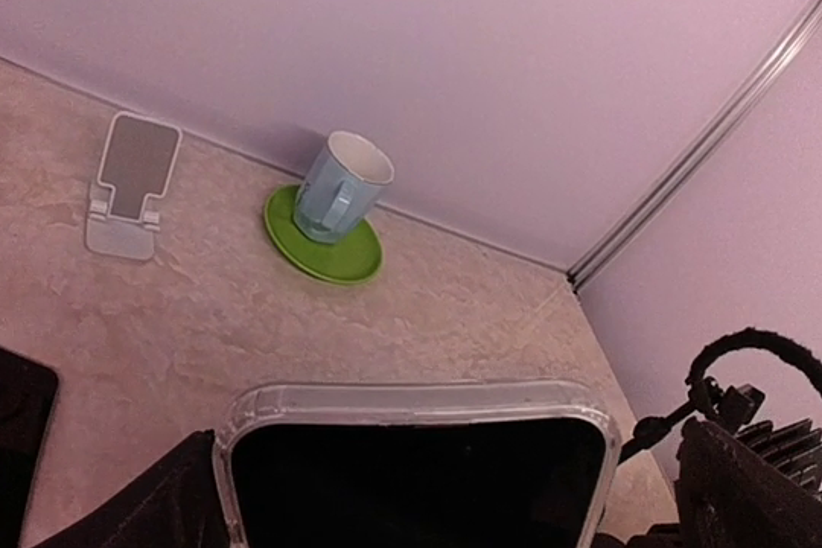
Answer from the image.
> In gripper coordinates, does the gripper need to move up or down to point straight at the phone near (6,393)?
Down.
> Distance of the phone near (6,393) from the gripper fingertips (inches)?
Approx. 13.7 inches.
